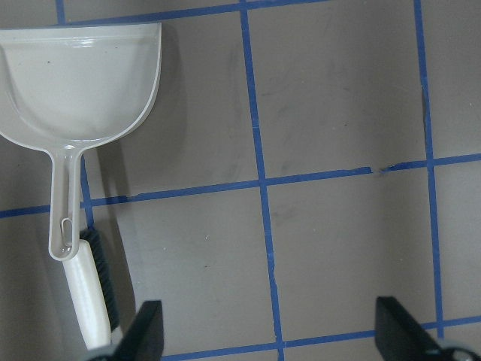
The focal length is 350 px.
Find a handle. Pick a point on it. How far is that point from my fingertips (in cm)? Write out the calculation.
Where the fingertips would meet: at (267, 307), depth ~ 16.0 cm
Handle: at (65, 162), depth ~ 41.2 cm
Ahead = object depth - fingertip depth = 41.2 - 16.0 = 25.2 cm
Right of the fingertips ~ -22.0 cm
Down from the fingertips ~ -8.1 cm
Distance = sqrt(ahead**2 + right**2 + down**2) = sqrt(25.2**2 + (-22.0)**2 + (-8.1)**2) = 34.4 cm
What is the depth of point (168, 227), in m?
0.490
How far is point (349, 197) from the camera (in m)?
0.491
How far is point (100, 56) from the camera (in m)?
0.463
